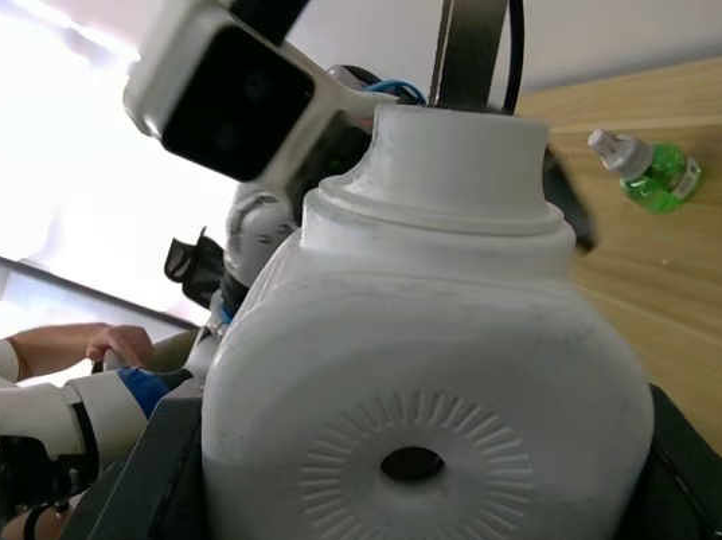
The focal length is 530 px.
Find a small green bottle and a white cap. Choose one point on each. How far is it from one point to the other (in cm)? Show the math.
Small green bottle: at (660, 175), depth ~ 36.5 cm
White cap: at (627, 155), depth ~ 36.2 cm
Difference in the image plane ~ 2.9 cm
Depth difference = 36.5 - 36.2 = 0.3 cm
Total distance = sqrt(difference in the image plane**2 + depth difference**2) = sqrt(2.9**2 + 0.3**2) = 2.9 cm
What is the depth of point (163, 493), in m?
0.062
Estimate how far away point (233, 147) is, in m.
0.163
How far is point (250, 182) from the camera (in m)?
0.175
